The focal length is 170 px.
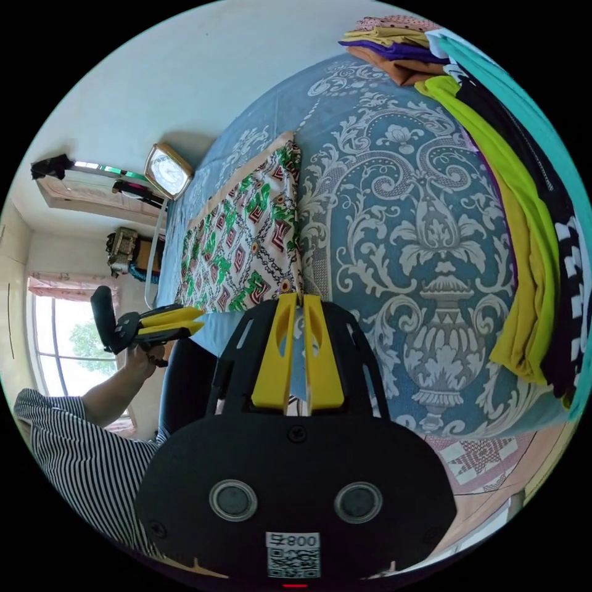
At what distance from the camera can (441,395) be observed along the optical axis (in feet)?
0.390

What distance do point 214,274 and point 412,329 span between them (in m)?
0.451

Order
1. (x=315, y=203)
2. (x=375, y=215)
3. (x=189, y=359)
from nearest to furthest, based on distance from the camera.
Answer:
(x=375, y=215) → (x=315, y=203) → (x=189, y=359)

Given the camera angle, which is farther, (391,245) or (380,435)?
(391,245)

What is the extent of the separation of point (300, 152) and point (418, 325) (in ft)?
1.224

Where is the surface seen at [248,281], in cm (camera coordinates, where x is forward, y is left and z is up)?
(31.4, 9.3, 3.6)

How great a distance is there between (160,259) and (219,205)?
9.110 feet

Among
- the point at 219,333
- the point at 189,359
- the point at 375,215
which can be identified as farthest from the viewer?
the point at 189,359

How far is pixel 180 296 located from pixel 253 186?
1.770 ft

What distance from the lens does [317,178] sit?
24.9 cm

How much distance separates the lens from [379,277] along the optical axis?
0.590ft

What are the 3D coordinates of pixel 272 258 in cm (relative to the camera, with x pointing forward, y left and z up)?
(27.7, 4.2, 7.0)

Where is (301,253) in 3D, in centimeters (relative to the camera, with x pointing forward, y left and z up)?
(25.7, -0.5, 7.2)

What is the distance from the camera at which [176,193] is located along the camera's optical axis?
1070 mm

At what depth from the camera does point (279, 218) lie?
26.4cm

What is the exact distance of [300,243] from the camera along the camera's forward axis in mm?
261

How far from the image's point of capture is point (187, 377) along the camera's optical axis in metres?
0.516

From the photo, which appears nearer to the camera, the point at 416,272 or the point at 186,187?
the point at 416,272

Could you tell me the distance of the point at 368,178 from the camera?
0.636 feet

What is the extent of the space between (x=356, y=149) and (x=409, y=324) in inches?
10.64

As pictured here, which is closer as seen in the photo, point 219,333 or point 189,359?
point 219,333

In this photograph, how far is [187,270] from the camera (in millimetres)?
609

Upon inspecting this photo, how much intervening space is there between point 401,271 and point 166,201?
6.023ft
